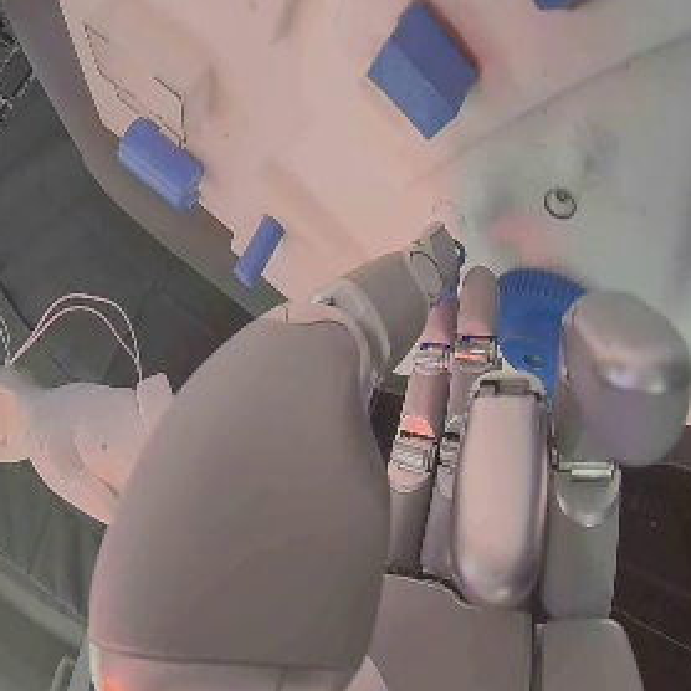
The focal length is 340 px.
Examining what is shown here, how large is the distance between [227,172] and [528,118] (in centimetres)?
19.7

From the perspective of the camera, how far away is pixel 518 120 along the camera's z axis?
7.9 centimetres

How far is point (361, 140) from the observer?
0.124 meters

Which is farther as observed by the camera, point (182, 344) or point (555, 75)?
point (182, 344)

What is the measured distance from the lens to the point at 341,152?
137 millimetres

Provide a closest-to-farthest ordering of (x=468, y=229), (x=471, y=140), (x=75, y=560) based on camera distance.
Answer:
1. (x=471, y=140)
2. (x=468, y=229)
3. (x=75, y=560)

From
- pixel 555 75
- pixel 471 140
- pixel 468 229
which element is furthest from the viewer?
pixel 468 229

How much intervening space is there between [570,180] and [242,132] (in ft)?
0.514

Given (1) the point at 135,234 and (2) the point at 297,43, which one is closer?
(2) the point at 297,43

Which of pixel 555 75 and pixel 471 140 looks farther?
pixel 471 140

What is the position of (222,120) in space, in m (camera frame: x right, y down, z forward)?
(-0.068, -0.101, 0.168)

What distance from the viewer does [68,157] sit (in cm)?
102.0

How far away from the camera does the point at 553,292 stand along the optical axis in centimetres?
11.4

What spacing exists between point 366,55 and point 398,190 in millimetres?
52

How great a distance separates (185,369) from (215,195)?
0.963m

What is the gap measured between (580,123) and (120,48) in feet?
0.616

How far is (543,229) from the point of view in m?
0.105

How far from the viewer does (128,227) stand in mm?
1101

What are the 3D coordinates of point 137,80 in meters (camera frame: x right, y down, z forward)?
(-0.106, -0.110, 0.138)

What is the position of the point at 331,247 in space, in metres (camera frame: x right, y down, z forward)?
(-0.008, -0.047, 0.199)

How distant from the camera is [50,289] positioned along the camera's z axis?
3.296ft

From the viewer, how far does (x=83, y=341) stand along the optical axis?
3.450ft

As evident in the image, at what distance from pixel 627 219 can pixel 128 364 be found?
1.347m
